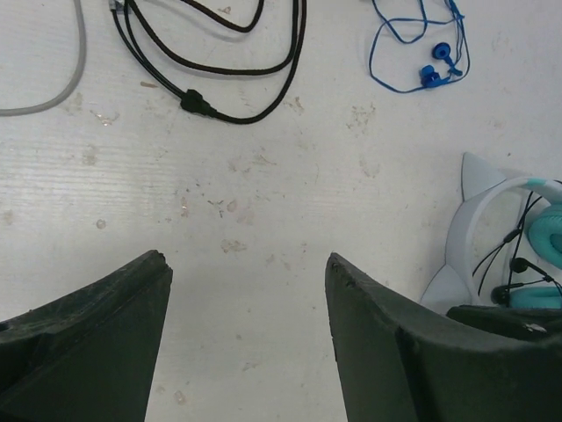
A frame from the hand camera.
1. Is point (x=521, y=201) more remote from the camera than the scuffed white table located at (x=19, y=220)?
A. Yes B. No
A. Yes
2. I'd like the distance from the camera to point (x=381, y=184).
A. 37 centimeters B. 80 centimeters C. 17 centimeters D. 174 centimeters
A. 37 centimeters
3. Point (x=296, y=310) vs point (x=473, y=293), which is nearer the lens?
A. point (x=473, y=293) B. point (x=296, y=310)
B. point (x=296, y=310)
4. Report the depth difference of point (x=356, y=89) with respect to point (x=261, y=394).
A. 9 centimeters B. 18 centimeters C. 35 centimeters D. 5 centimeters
D. 5 centimeters
